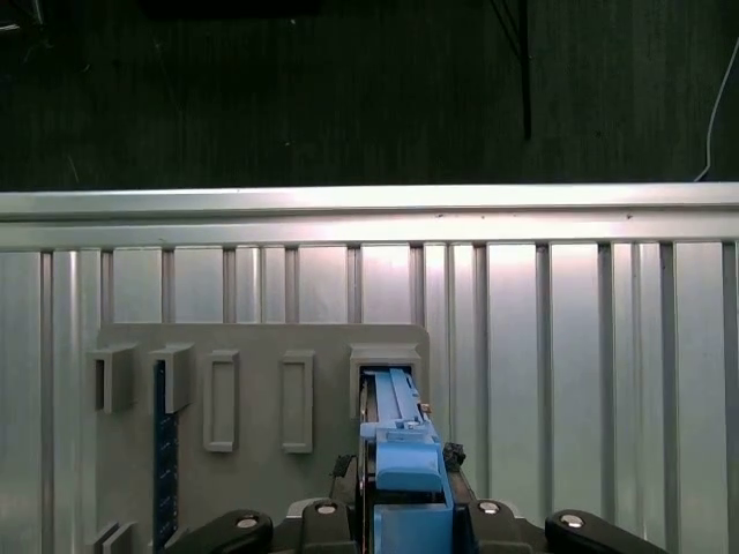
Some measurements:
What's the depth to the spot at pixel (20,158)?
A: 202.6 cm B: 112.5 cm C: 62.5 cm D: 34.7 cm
B
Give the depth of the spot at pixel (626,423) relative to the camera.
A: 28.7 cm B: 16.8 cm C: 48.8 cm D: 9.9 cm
A
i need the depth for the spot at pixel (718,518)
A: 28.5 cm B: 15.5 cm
A
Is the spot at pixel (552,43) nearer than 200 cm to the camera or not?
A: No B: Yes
B
